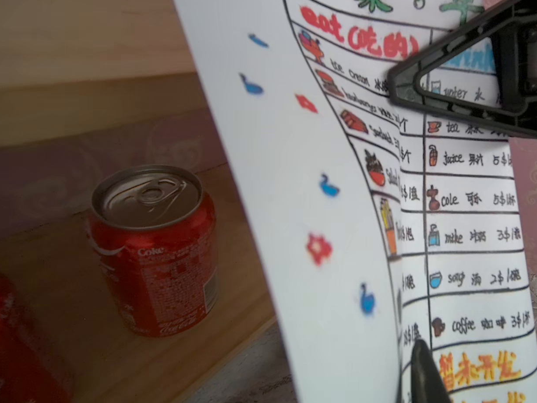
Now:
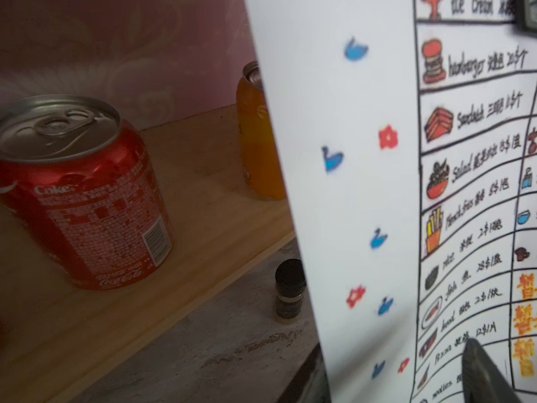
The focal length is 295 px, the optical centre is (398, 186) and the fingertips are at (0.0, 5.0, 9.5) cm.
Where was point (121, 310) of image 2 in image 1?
[176, 356]
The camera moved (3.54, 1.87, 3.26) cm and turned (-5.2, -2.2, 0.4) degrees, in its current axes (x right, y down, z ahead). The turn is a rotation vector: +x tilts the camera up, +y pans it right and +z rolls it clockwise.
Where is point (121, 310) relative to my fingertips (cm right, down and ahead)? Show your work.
Same point in image 1: (176, 356)
Lens distortion: small
With the camera's turn undone = (176, 356) rotated by (5.2, 2.2, -0.4) degrees = (204, 319)
Shift in x = 204 - 121 = 83 px
Pixels from centre = 204 - 398 = -194 px
Depth = (focal length * move right - pixels from centre * move ahead) / shift = (295 * 3.54 - (-194) * 3.26) / 83 = (1044.3 - (-632.44)) / 83 = 1676.74 / 83 = 20.2 cm
Right of the camera ≈ -19.0 cm
Down from the camera ≈ 8.0 cm
From the fingertips = (right, down, depth) - fingertips = (-19.0, 8.0, 20.2) - (0.0, 5.0, 9.5) = (-19.0, 3.0, 10.7) cm
Between the fingers? no
